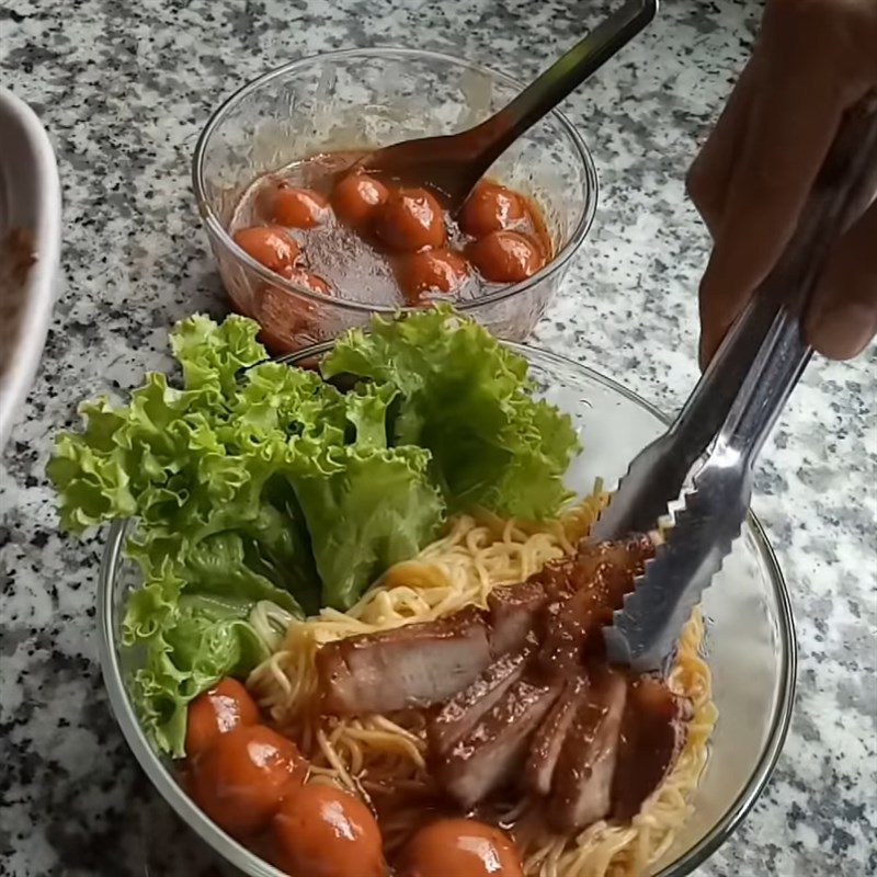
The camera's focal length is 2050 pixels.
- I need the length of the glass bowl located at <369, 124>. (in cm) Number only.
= 15.5
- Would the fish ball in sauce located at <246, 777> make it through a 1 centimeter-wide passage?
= no
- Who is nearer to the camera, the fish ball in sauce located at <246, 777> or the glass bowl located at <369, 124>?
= fish ball in sauce
